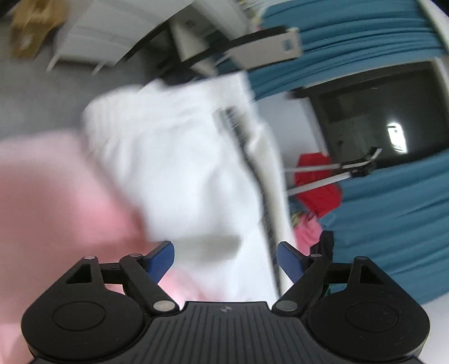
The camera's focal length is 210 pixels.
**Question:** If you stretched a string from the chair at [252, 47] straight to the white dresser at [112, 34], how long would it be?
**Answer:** about 74.9 centimeters

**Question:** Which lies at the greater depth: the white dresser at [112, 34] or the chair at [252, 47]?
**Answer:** the chair

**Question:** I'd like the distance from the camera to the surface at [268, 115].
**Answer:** about 178.7 centimeters

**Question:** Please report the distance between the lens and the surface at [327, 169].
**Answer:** about 131.6 centimeters

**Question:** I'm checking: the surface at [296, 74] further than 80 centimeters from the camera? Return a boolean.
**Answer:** true

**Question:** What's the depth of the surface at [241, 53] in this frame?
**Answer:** about 102.8 centimeters

